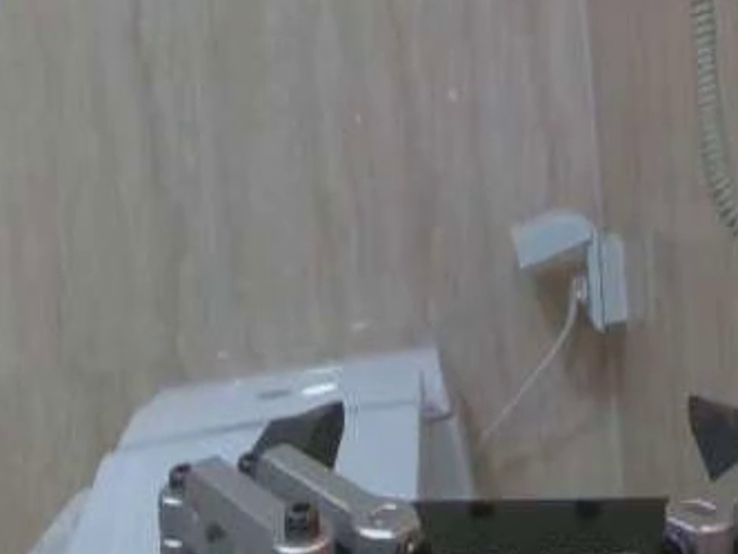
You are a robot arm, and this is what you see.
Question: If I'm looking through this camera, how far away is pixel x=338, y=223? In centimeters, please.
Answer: 114.8 centimeters

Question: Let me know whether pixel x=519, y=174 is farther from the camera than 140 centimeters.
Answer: No

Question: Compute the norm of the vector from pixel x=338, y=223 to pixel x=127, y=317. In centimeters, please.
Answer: 34.4 centimeters

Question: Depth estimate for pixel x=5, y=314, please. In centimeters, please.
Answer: 122.8 centimeters

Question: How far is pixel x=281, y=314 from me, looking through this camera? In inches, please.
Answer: 45.8 inches

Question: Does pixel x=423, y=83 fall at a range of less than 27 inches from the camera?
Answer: No

